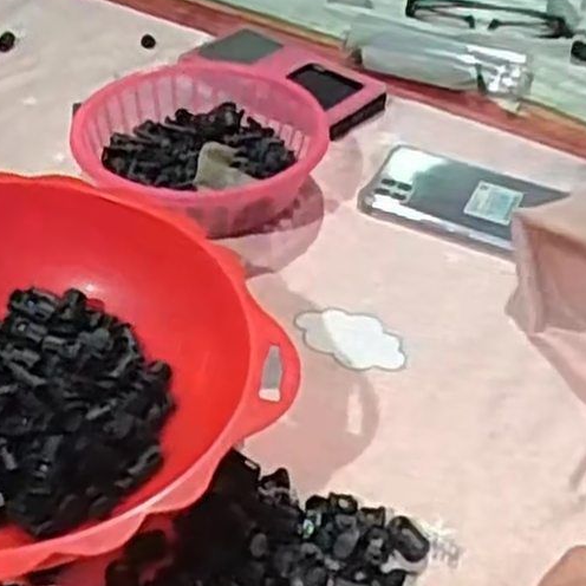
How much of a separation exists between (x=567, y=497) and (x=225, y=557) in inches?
6.63

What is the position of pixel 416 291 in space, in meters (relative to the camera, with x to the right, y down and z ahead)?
(0.074, -0.001, 0.580)

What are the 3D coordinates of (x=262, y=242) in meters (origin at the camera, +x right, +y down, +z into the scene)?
(-0.020, -0.032, 0.608)

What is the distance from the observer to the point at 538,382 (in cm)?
52.7

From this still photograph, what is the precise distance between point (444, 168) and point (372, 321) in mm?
167

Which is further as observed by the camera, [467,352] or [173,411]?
[467,352]

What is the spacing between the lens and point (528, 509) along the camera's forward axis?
0.462 m

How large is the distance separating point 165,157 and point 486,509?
0.324 metres

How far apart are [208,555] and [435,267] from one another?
261 millimetres

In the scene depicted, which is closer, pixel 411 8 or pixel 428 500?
pixel 428 500

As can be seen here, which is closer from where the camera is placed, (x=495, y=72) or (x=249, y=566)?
(x=249, y=566)

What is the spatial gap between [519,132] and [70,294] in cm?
39.9

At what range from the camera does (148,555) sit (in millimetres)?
431

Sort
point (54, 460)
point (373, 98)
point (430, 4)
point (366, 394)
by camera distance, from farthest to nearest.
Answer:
1. point (430, 4)
2. point (373, 98)
3. point (366, 394)
4. point (54, 460)

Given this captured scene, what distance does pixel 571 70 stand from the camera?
2.626ft

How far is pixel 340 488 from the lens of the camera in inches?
18.19

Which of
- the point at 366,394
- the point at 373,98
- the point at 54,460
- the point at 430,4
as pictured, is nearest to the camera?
the point at 54,460

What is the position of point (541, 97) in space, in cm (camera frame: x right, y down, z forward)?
(19.7, -15.6, 76.8)

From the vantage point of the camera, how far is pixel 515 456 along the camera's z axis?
48.8 centimetres

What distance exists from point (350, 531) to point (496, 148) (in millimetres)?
358

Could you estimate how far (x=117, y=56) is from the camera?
786 millimetres

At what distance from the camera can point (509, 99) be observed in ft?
2.492

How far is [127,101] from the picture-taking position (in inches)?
26.07
